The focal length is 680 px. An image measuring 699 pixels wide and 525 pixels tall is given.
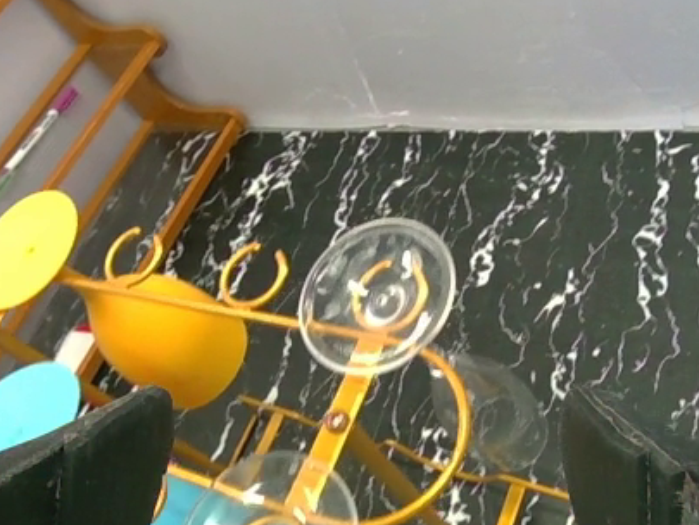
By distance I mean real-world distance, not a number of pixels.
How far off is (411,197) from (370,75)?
0.16m

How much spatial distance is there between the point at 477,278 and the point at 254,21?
396 millimetres

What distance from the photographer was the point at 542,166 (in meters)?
0.71

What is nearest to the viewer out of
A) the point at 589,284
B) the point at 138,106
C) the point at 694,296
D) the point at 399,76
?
the point at 694,296

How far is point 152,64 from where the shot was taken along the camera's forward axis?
3.074 ft

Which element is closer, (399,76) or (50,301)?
(399,76)

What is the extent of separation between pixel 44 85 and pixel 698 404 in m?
0.84

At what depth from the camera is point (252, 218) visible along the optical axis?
0.85 m

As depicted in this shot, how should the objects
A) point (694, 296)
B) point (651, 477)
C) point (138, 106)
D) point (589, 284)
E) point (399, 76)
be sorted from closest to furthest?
1. point (651, 477)
2. point (694, 296)
3. point (589, 284)
4. point (399, 76)
5. point (138, 106)

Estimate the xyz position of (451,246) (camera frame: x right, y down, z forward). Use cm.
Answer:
(10.7, -1.6, 70.6)

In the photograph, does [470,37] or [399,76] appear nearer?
[470,37]

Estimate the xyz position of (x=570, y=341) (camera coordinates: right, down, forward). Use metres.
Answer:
(0.199, 0.070, 0.594)

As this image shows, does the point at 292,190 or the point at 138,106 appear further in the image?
the point at 138,106

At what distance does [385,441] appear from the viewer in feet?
1.99

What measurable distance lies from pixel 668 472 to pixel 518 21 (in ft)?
2.14

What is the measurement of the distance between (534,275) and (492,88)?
0.23 m

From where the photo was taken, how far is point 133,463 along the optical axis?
126 millimetres

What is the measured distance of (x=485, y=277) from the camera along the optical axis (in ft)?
2.19

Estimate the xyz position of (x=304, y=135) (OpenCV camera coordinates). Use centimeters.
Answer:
(-5.6, -16.1, 89.5)

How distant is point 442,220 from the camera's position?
2.393 feet

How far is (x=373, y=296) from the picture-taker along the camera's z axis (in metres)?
0.28

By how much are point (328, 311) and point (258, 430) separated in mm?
422

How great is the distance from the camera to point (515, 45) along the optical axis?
697 millimetres
